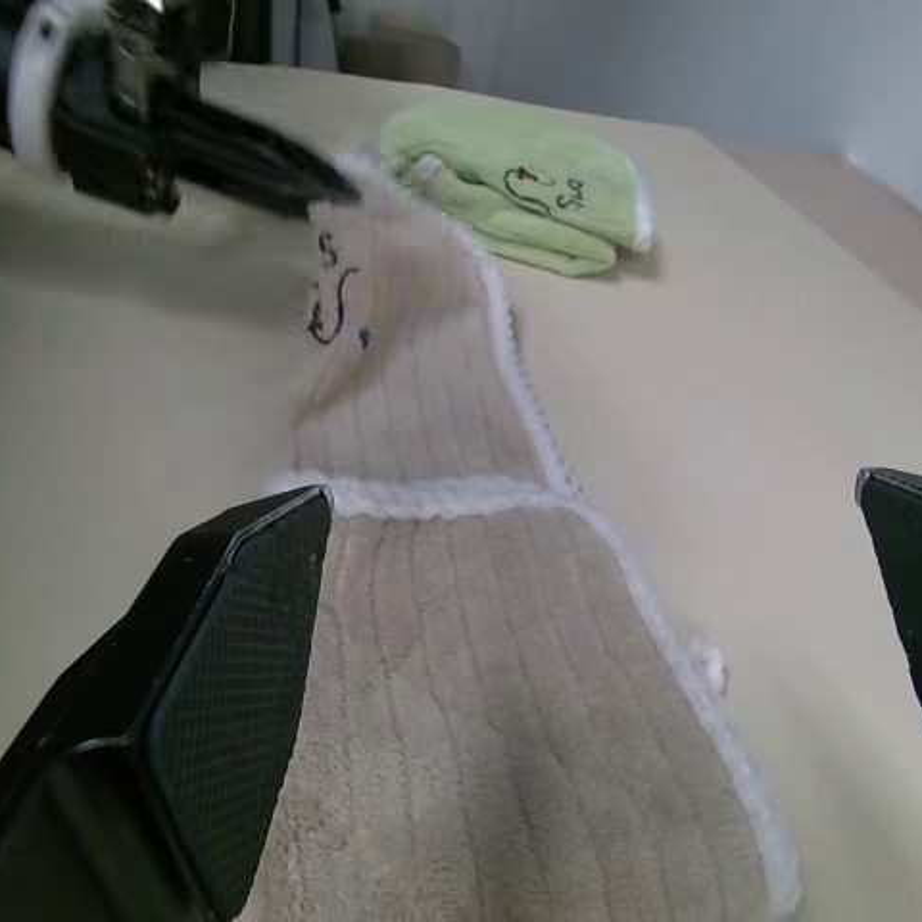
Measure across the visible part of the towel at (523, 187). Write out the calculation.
Physical span ≈ 16.8 cm
Edge pixels: (381, 140), (651, 230)
Span in pixels = √((651 − 381)² + (230 − 140)²) = 285 px
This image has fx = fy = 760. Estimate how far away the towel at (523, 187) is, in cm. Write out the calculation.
Distance = focal length × physical span / span in pixels = 760 × 16.8 / 285 = 44.8 cm
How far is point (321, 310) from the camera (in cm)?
32.8
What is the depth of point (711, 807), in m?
0.199
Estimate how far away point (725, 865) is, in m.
0.187
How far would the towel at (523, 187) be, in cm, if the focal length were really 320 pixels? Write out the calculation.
Distance = focal length × physical span / span in pixels = 320 × 16.8 / 285 = 18.9 cm
